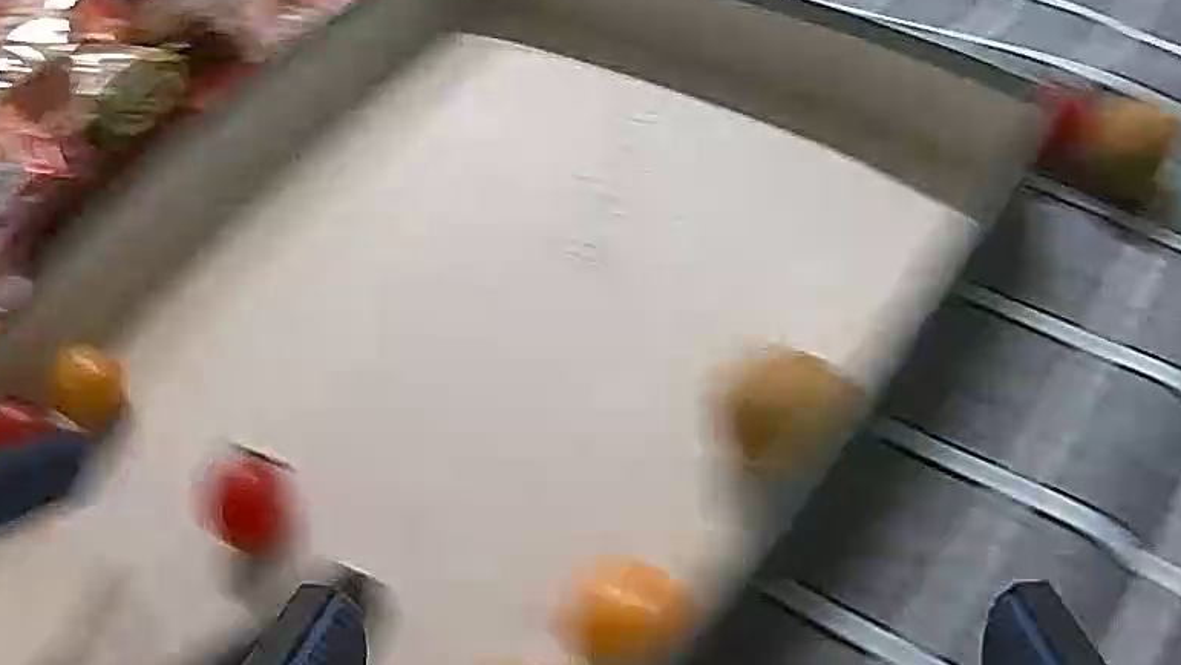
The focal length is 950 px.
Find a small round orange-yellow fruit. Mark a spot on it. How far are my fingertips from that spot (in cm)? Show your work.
Where the fingertips would meet: at (678, 612), depth ≈ 12.9 cm
Small round orange-yellow fruit: at (630, 615), depth ≈ 16.4 cm
Forward = object depth - fingertip depth = 16.4 - 12.9 = 3.5 cm
Right of the fingertips ≈ -0.8 cm
Down from the fingertips ≈ 1.0 cm
Total distance = sqrt(forward^2 + right^2 + down^2) = sqrt(3.5^2 + (-0.8)^2 + 1.0^2) = 3.7 cm
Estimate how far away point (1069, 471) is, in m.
0.185
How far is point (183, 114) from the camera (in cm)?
57.6
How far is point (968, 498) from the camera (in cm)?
18.6
